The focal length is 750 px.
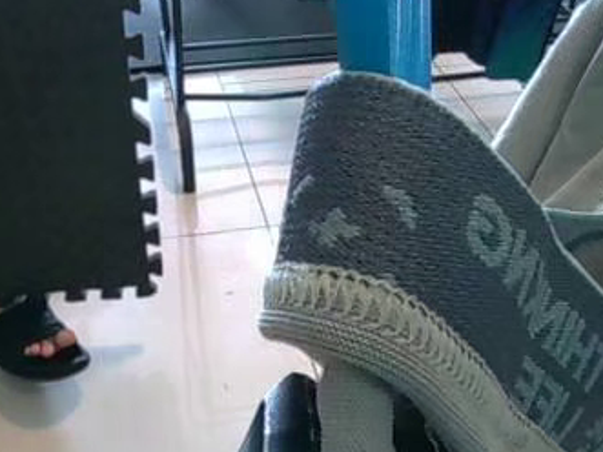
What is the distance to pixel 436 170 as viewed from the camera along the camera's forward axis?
7.9cm

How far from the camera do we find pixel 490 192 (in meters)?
0.082

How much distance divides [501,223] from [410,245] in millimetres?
13

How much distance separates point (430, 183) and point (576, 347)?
0.046 metres

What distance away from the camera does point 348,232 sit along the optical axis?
0.079 m

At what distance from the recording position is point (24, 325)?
1.028 meters

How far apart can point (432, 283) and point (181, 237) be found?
127.7cm

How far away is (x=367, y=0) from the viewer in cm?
8.2

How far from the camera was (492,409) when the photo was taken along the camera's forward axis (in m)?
0.087

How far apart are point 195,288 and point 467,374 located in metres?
1.177

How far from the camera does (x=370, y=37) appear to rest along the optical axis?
3.24 inches

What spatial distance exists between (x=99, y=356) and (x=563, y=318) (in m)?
1.087

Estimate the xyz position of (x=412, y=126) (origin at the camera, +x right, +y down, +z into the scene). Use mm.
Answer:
(11, -10, 79)

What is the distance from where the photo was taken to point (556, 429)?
0.118 m

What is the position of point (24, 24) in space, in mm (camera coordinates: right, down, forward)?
(-316, -228, 861)

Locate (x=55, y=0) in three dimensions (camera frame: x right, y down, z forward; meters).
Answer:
(-0.277, -0.252, 0.854)

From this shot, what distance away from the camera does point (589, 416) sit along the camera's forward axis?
0.122 m
